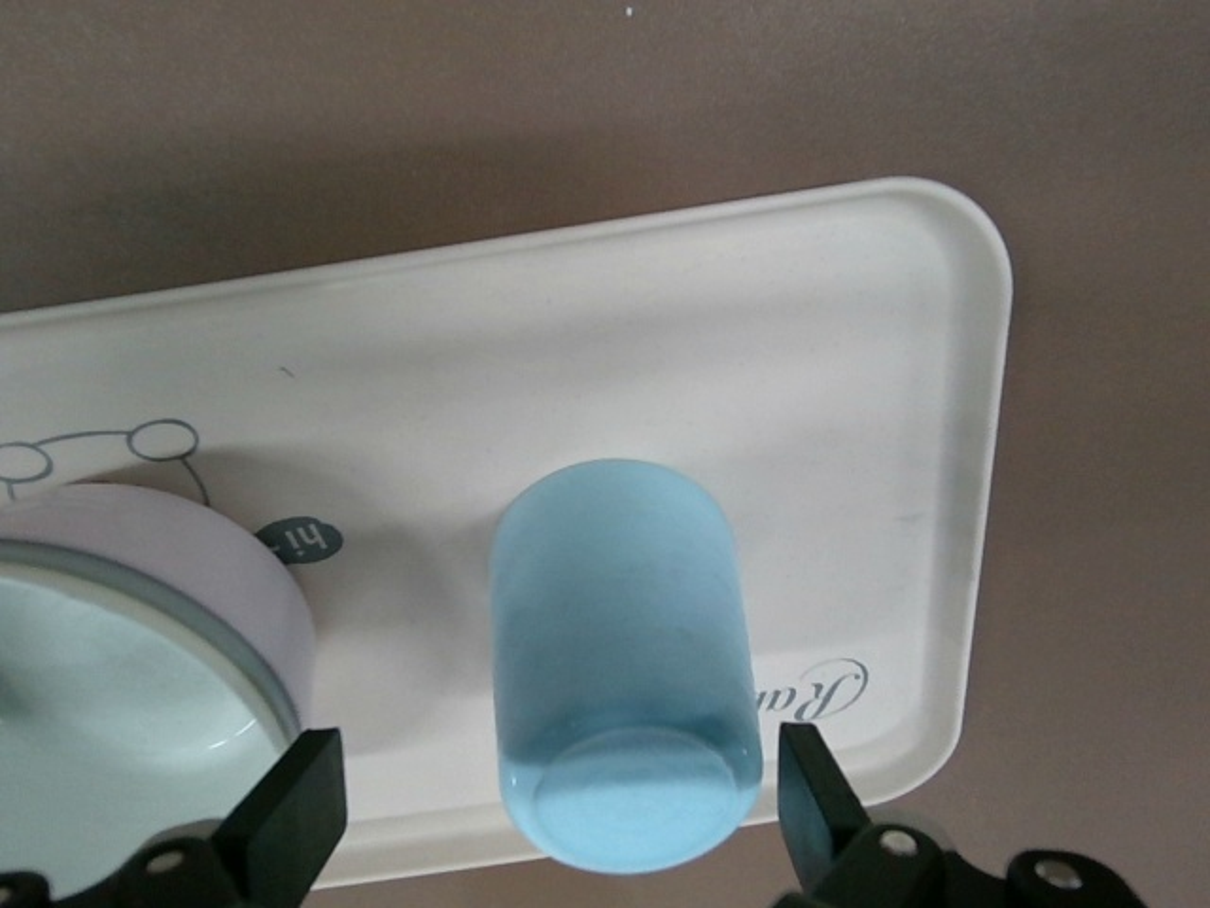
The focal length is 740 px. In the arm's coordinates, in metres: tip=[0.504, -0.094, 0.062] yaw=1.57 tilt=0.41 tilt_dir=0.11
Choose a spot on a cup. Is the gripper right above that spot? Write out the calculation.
Cup: pixel (624, 663)
Going straight down, the gripper lands at: (564, 739)
Gap right in the picture ≈ 0.013 m
Gap up in the picture ≈ 0.026 m
Picture right, in the arm's axes = (cos(yaw), sin(yaw)) = (cos(1.57), sin(1.57)) = (0.001, 1.000)
Picture up, in the arm's axes = (-sin(yaw), cos(yaw)) = (-1.000, 0.001)
Move = gap right × picture right + gap up × picture up = 0.013 × (0.001, 1.000) + 0.026 × (-1.000, 0.001) = (-0.026, 0.013) m
Target = tip + move = (0.504, -0.094) + (-0.026, 0.013) = (0.478, -0.081) m
Distance to move = √((-0.026)² + 0.013²) = 0.029 m
Lined up (within 0.02 m)? 0.029 ≥ 0.02, so no
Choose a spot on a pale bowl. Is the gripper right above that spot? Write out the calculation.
Pale bowl: pixel (133, 663)
Going straight down, the gripper lands at: (564, 739)
Gap right in the picture ≈ -0.126 m
Gap up in the picture ≈ -0.017 m, ignoring height (the point only appears above the landing spot because of the viewpoint)
Picture right, in the arm's axes = (cos(yaw), sin(yaw)) = (cos(1.57), sin(1.57)) = (0.001, 1.000)
Picture up, in the arm's axes = (-sin(yaw), cos(yaw)) = (-1.000, 0.001)
Move = gap right × picture right + gap up × picture up = -0.126 × (0.001, 1.000) + (-0.017) × (-1.000, 0.001) = (0.017, -0.126) m
Target = tip + move = (0.504, -0.094) + (0.017, -0.126) = (0.521, -0.220) m
Distance to move = √(0.017² + (-0.126)²) = 0.127 m
Lined up (within 0.02 m)? 0.127 ≥ 0.02, so no
